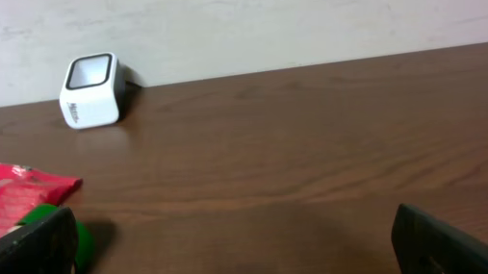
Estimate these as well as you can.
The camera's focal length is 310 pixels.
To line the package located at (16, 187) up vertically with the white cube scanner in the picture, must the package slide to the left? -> No.
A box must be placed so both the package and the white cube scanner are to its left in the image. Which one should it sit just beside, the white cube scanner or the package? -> The white cube scanner.
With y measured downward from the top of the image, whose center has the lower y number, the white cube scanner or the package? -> The white cube scanner.
